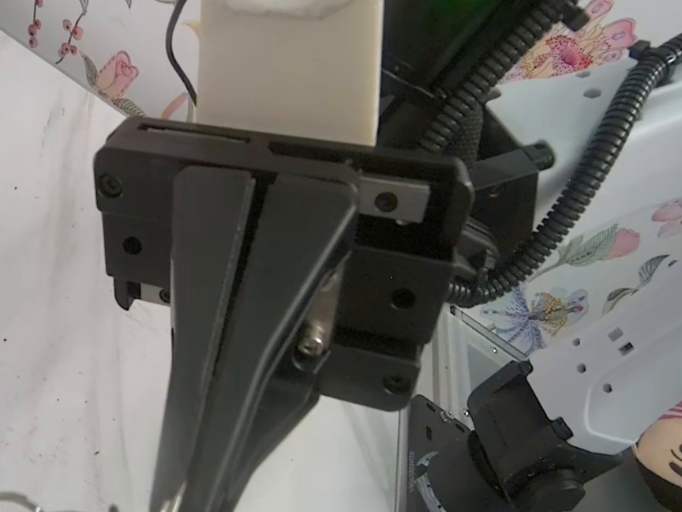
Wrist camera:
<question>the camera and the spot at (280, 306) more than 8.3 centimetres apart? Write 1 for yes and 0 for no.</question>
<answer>1</answer>
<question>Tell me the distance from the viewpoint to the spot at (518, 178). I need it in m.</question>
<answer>0.249</answer>
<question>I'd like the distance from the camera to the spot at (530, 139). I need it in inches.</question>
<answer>10.5</answer>
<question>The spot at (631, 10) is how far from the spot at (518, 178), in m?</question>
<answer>0.469</answer>
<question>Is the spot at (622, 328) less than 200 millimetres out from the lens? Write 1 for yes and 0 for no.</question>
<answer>0</answer>
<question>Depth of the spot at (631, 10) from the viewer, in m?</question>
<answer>0.629</answer>
